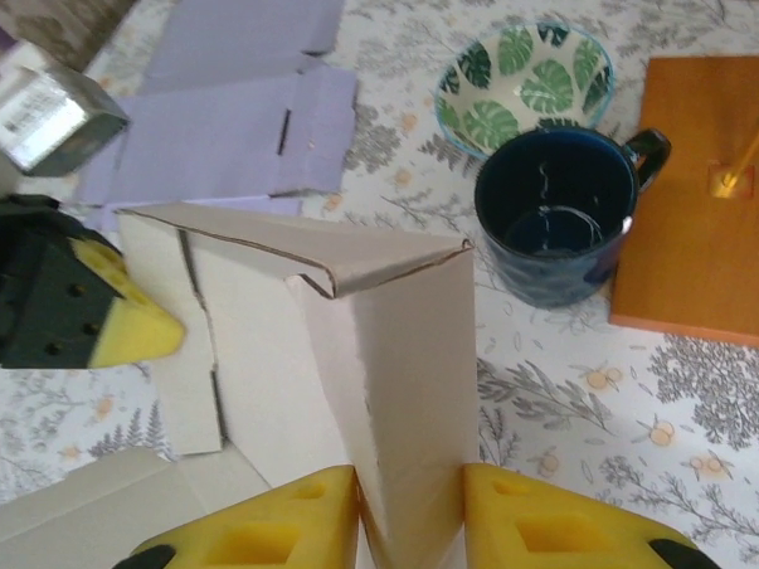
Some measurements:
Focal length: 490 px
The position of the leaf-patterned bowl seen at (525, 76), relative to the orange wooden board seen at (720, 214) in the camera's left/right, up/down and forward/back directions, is 10.6 cm left, 12.3 cm up and 7.6 cm forward.
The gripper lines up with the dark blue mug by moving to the right.
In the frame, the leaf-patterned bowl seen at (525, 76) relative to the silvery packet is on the right.
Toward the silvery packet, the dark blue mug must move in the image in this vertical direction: up.
